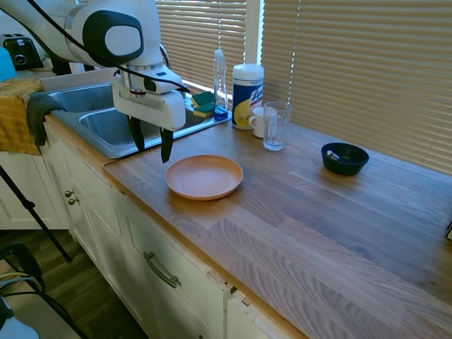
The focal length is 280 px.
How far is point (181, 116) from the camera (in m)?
0.568
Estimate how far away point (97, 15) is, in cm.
42.0
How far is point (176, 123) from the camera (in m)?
0.564
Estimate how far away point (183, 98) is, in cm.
56.5
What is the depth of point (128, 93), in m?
0.609
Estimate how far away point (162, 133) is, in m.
0.606
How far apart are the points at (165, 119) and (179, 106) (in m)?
0.040
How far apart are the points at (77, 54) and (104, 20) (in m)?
0.077
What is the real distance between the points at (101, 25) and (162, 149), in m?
0.274
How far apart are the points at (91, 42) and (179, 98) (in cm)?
18.0
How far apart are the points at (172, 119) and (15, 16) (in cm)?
28.9
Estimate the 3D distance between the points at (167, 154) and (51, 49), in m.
0.292
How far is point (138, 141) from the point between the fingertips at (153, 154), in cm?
4.9
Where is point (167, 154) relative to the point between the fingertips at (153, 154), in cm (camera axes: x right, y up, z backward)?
4.1, -0.2, 3.3
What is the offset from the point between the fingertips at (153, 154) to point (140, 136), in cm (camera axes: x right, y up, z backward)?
-3.3, 4.3, 0.1
